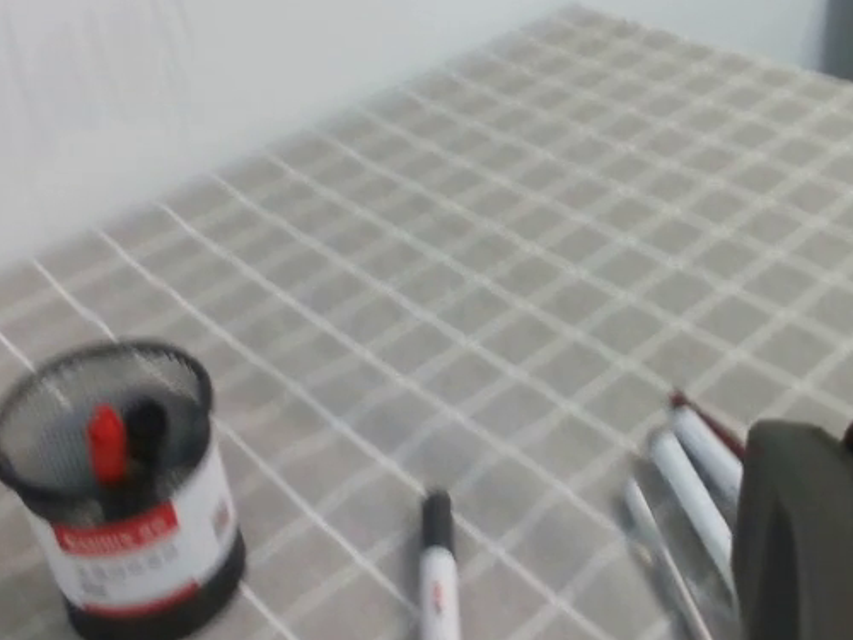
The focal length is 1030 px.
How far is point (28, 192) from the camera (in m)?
0.688
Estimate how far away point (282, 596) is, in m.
0.448
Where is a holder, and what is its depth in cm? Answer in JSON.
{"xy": [111, 512], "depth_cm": 39.5}
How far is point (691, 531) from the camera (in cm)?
45.9
